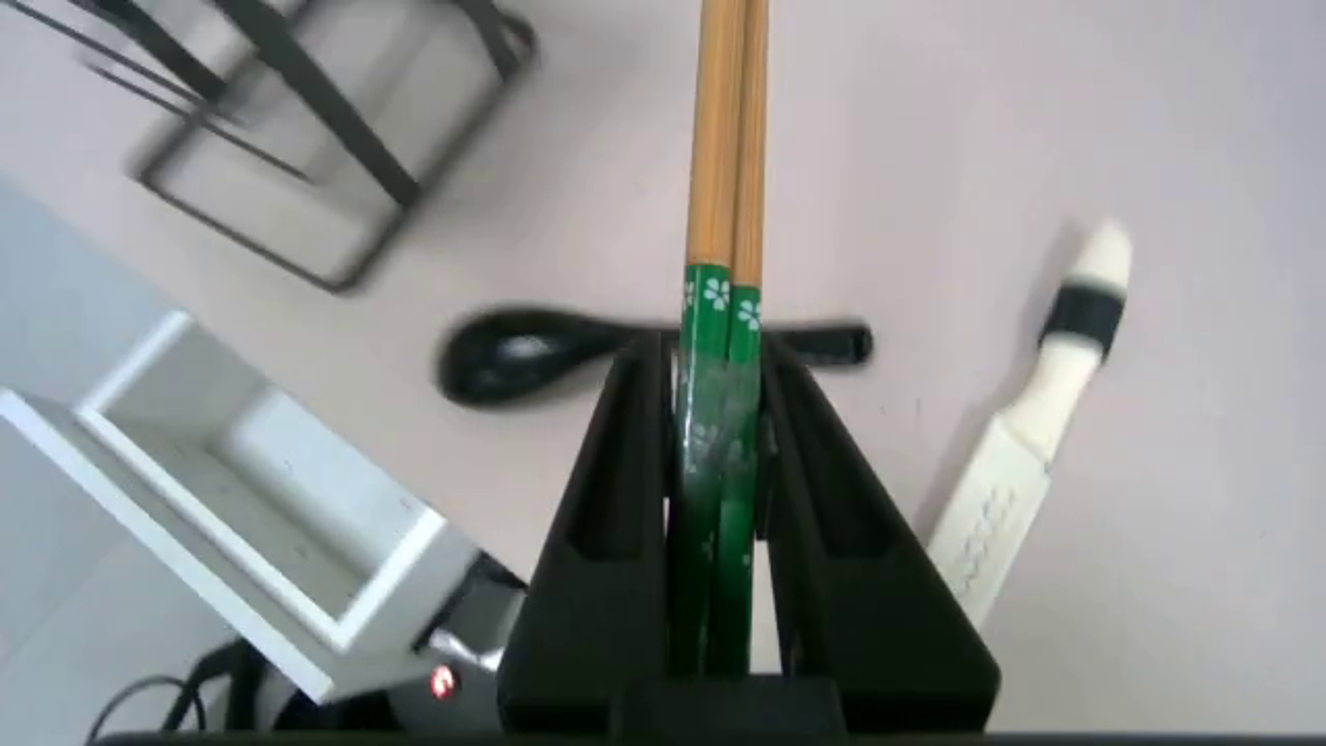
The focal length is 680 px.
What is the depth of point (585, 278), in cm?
27.7
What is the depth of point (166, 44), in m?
0.277
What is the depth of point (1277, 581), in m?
0.231
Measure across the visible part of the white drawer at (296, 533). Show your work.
Real span ≈ 34.6 cm
Endpoints: (116, 369), (413, 640)
Span in pixels = √((413 − 116)² + (640 − 369)²) = 402 px
